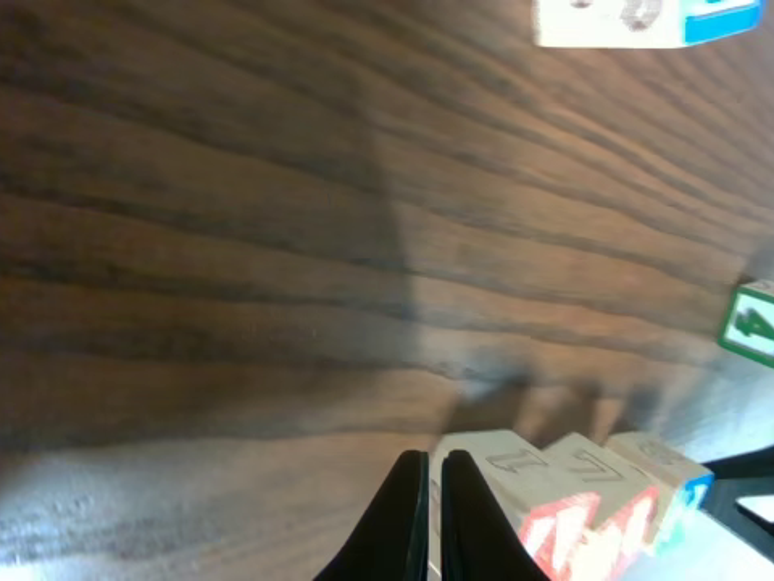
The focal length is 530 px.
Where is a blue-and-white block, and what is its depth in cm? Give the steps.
Pixel: (711, 25)
Edges: (536, 24), (758, 24)
Span in the image = 758 − 536 = 222 px
True span ≈ 4.1 cm
Distance from the camera = focal length × true span / span in the image = 530 × 4.1 / 222 = 9.8 cm
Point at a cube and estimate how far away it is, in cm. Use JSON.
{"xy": [547, 505], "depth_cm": 11.3}
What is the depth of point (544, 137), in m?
0.12
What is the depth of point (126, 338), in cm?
7.5
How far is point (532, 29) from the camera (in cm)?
10.5
